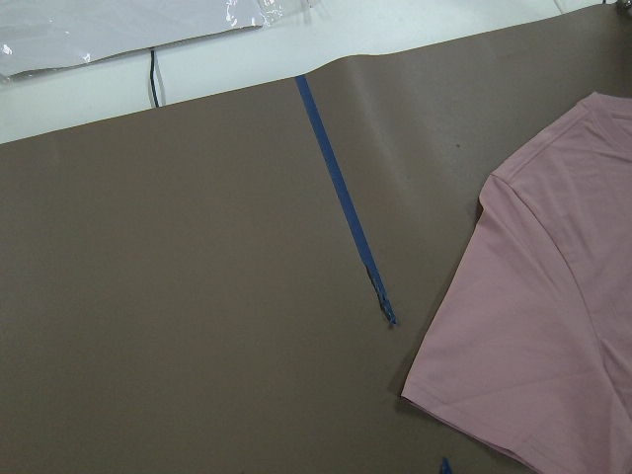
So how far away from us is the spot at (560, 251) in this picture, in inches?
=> The depth is 15.9 inches.
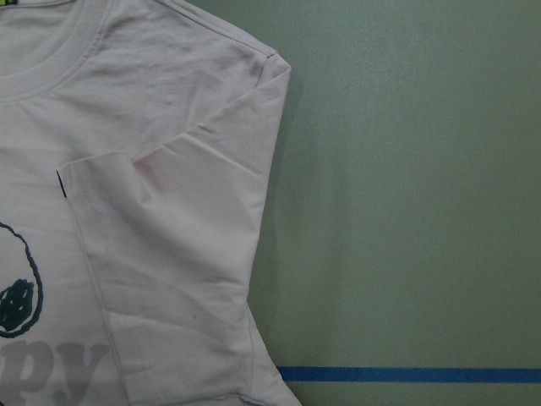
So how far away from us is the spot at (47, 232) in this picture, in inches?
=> The depth is 10.8 inches.
